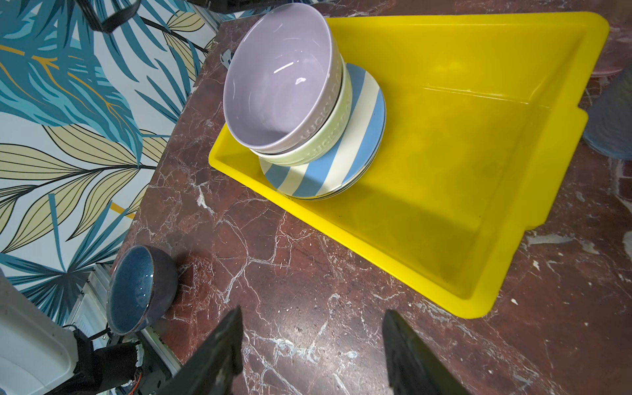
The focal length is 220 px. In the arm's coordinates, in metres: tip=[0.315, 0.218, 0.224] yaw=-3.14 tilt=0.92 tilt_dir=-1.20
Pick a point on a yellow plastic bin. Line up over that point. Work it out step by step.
Yellow plastic bin: pixel (481, 80)
Spot straight below the gripper: (381, 296)
Offset right in the picture ~ 0.145 m
Offset up in the picture ~ 0.220 m
Picture right, in the arm's axes = (cos(yaw), sin(yaw)) = (cos(-3.14), sin(-3.14)) = (-1.000, -0.002)
Picture up, in the arm's axes = (-sin(yaw), cos(yaw)) = (0.002, -1.000)
Move = offset right * picture right + offset up * picture up = 0.145 * (-1.000, -0.002) + 0.220 * (0.002, -1.000) = (-0.145, -0.220) m
New position = tip + move = (0.315, 0.218) + (-0.145, -0.220) = (0.170, -0.002) m
Length of the move = sqrt((-0.145)**2 + (-0.220)**2) = 0.263 m
Lined up to begin with (within 0.02 m)? 0.263 >= 0.02, so no
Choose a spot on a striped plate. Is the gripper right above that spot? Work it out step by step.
Striped plate: pixel (317, 180)
Spot straight below the gripper: (381, 296)
Offset right in the picture ~ -0.062 m
Offset up in the picture ~ 0.138 m
Picture right, in the arm's axes = (cos(yaw), sin(yaw)) = (cos(-3.14), sin(-3.14)) = (-1.000, -0.002)
Picture up, in the arm's axes = (-sin(yaw), cos(yaw)) = (0.002, -1.000)
Move = offset right * picture right + offset up * picture up = -0.062 * (-1.000, -0.002) + 0.138 * (0.002, -1.000) = (0.062, -0.138) m
New position = tip + move = (0.315, 0.218) + (0.062, -0.138) = (0.377, 0.080) m
Length of the move = sqrt(0.062**2 + (-0.138)**2) = 0.151 m
Lined up (within 0.02 m)? 0.151 >= 0.02, so no
